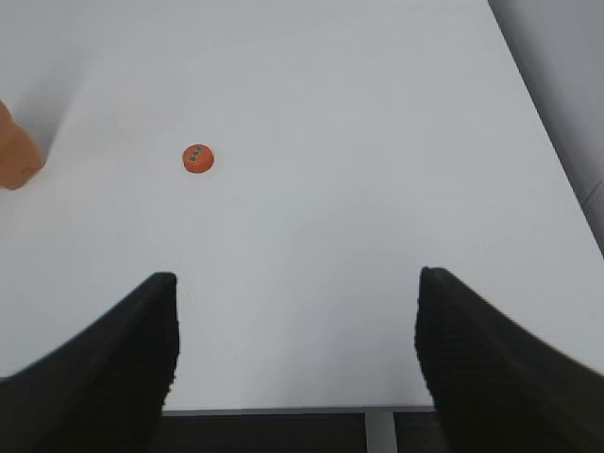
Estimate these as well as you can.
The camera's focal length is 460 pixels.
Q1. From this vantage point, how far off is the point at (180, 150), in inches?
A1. The camera is 18.9 inches from the point at (180, 150).

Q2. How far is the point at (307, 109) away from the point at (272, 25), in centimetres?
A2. I get 16.8 centimetres.

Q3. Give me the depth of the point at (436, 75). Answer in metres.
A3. Somewhere near 0.546 metres.

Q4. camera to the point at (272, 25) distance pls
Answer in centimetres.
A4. Around 61.0 centimetres.

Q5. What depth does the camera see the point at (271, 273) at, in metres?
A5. I'd say 0.396 metres.

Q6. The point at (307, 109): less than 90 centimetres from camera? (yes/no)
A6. Yes

